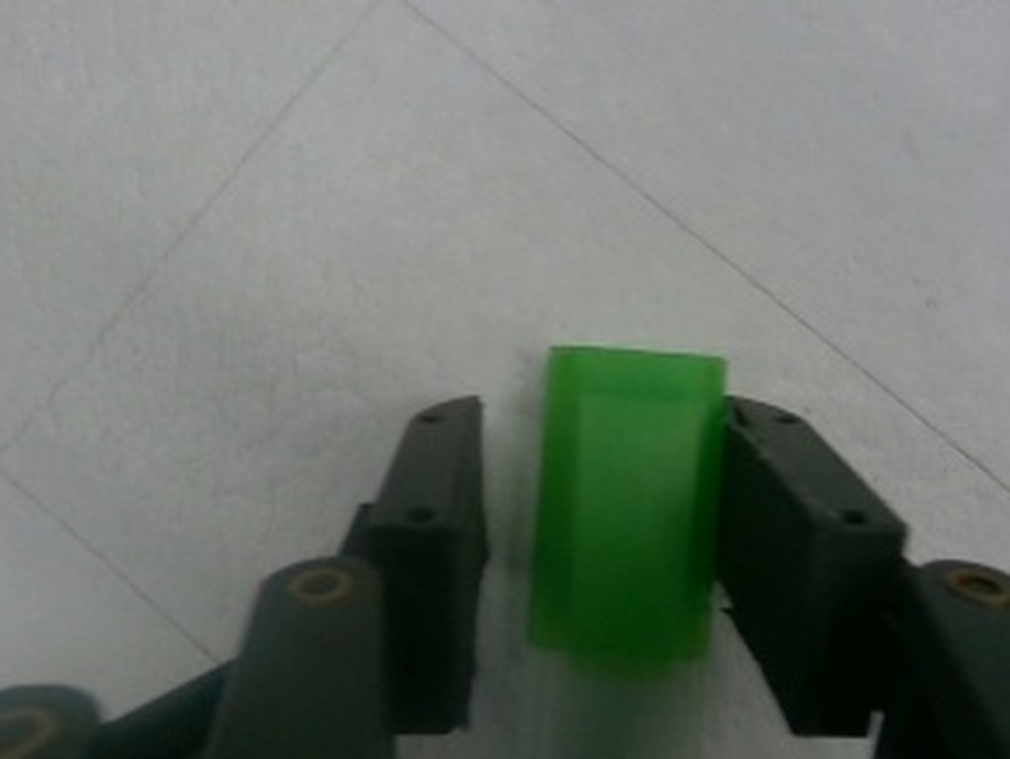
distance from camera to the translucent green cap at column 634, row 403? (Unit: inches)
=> Around 3.4 in.
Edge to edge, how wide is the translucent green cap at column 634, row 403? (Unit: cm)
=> Around 2.0 cm.
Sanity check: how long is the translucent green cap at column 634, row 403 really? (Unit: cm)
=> Around 3.5 cm.
